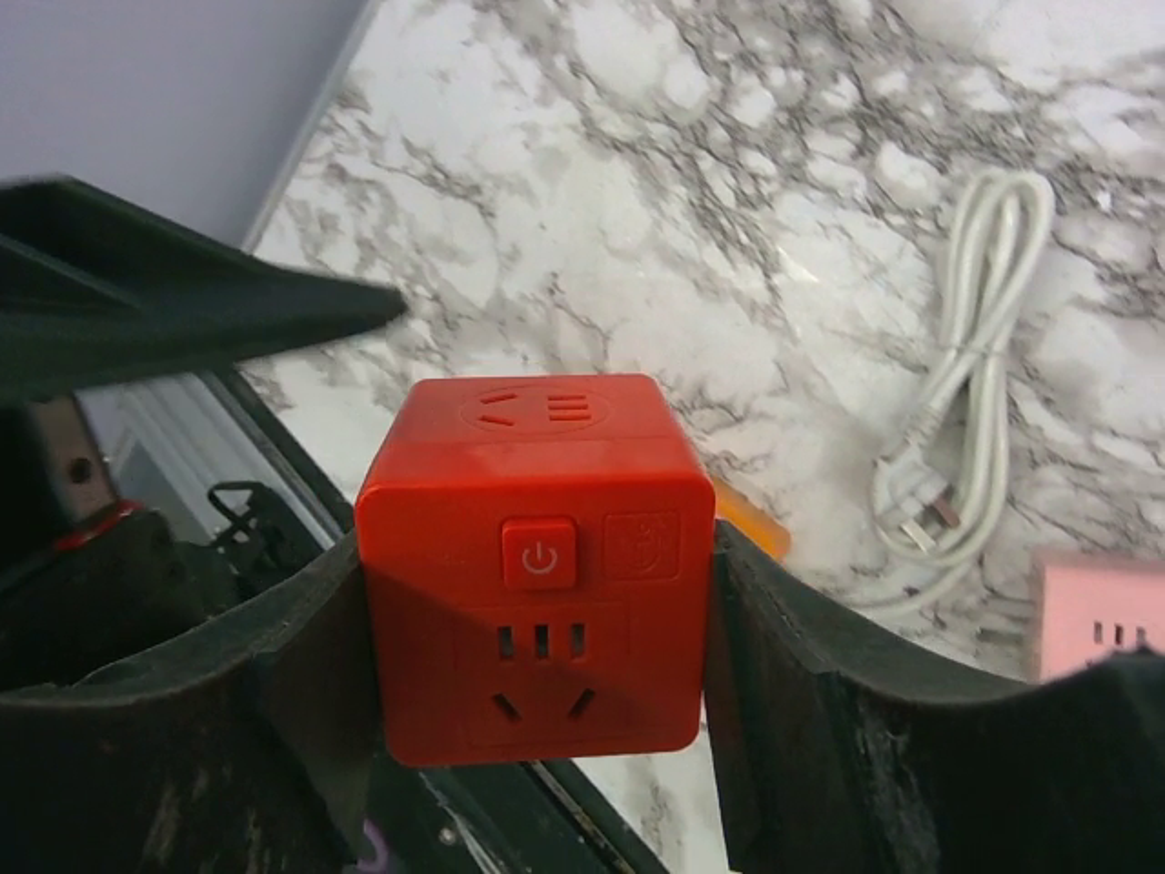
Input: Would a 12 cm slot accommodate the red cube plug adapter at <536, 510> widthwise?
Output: yes
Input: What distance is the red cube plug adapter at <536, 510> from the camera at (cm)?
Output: Around 11.4 cm.
